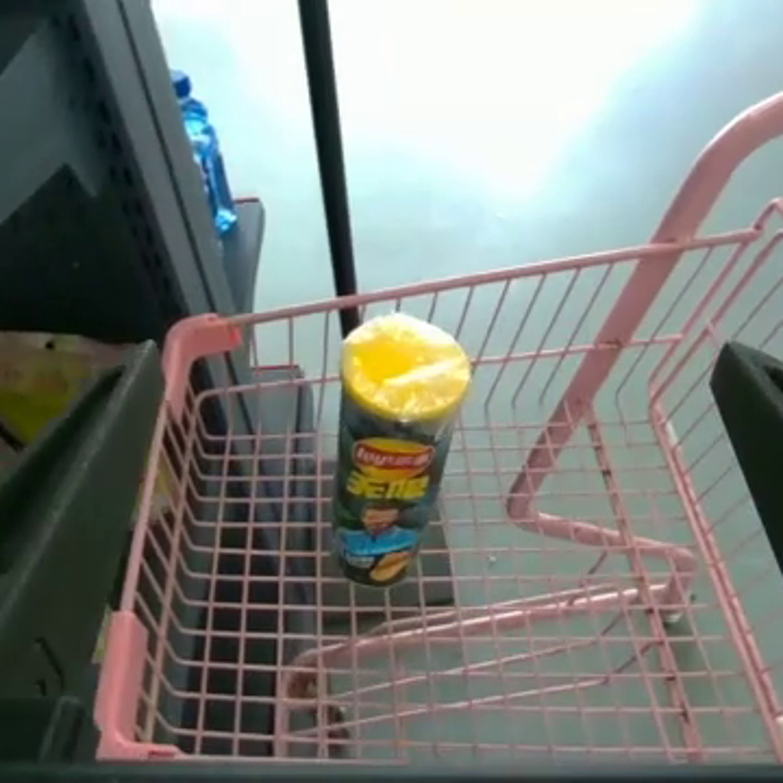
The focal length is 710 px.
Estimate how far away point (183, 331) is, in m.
0.465
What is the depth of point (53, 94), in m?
0.360
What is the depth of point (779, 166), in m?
1.732
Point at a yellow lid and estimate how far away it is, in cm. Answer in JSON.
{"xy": [405, 362], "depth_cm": 34.7}
